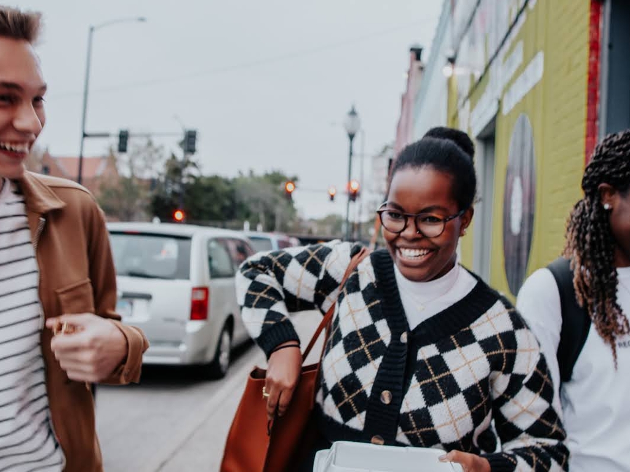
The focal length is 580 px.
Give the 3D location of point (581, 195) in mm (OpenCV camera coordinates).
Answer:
(1530, -231, 3264)

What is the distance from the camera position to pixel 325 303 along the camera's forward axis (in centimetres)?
180

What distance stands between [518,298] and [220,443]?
3.26 m

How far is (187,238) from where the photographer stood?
20.5ft

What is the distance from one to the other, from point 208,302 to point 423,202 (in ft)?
16.1

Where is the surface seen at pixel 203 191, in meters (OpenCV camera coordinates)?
(-11.78, -4.75, 62.29)

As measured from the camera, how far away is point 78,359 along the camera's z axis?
1.36 m

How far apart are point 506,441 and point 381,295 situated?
496 millimetres

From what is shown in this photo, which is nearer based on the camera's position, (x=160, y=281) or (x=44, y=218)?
(x=44, y=218)

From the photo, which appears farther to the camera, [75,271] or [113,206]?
[113,206]

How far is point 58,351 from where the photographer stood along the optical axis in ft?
4.44

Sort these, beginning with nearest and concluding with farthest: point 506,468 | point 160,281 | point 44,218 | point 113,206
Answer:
point 506,468 < point 44,218 < point 160,281 < point 113,206

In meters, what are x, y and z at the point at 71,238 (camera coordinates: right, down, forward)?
(-0.67, 0.01, 1.63)

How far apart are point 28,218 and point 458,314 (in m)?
1.16

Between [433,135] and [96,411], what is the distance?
4.39 meters

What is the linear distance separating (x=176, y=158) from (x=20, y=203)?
54091 millimetres

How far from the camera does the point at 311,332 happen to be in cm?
925

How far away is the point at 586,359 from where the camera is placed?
1601mm

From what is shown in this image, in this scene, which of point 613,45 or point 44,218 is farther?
point 613,45

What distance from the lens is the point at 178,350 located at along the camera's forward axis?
19.5ft

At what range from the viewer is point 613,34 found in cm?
316

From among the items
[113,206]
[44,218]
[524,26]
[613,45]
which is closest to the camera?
[44,218]

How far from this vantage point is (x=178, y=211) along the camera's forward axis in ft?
62.5
